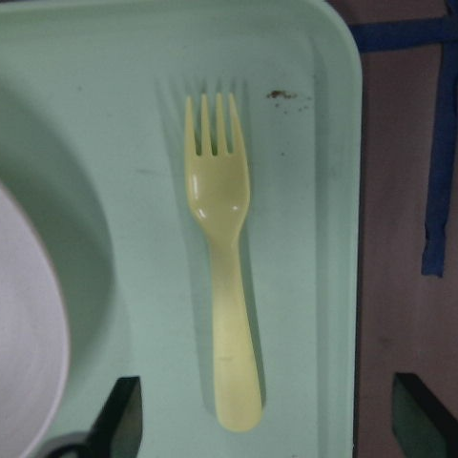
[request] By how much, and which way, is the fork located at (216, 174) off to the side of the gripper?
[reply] 0.7 inches to the left
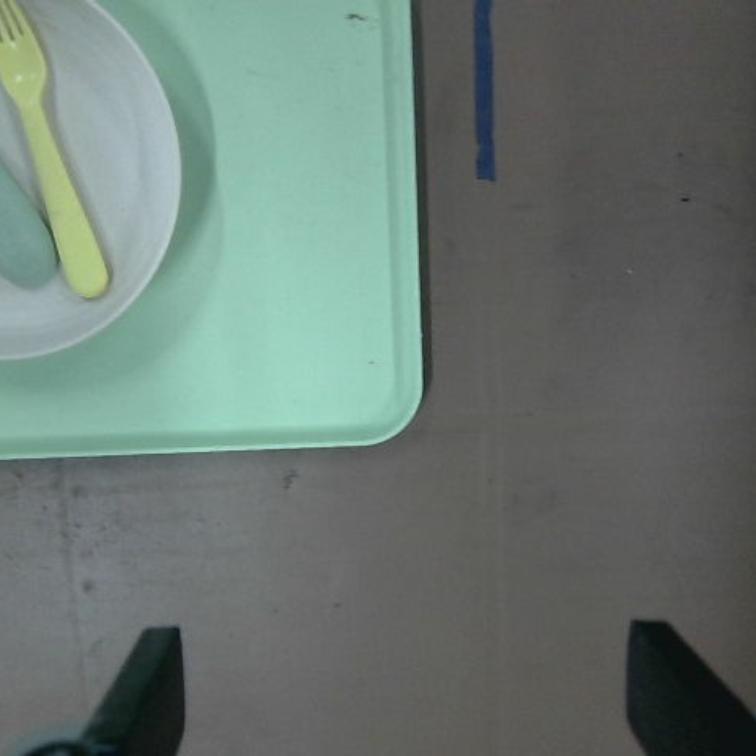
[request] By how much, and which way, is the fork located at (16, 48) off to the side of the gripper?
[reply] 7.3 inches to the left
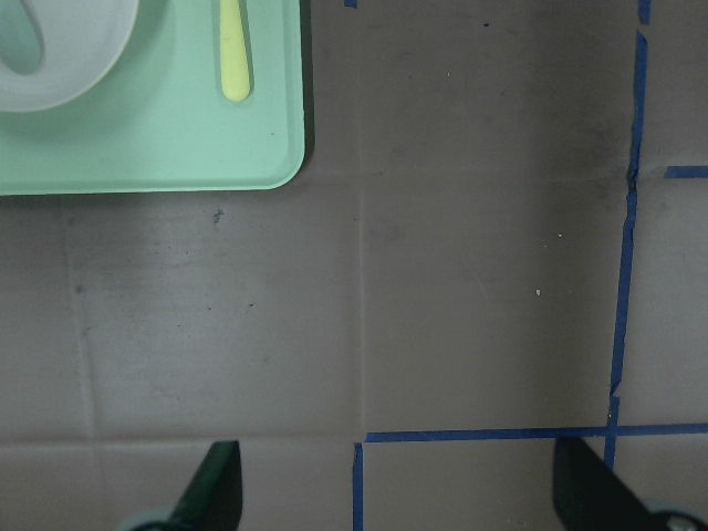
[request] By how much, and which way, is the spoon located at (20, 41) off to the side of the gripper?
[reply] 11.0 inches to the left
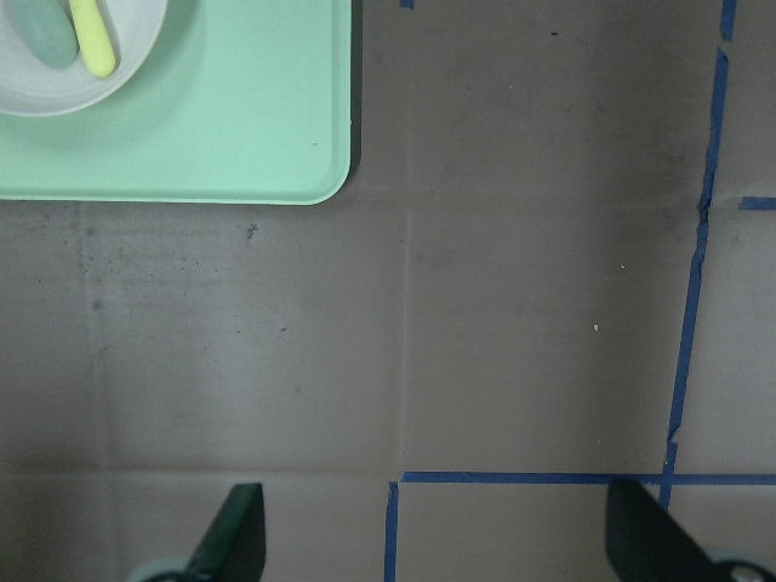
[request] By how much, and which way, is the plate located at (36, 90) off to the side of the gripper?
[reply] 10.7 inches to the left
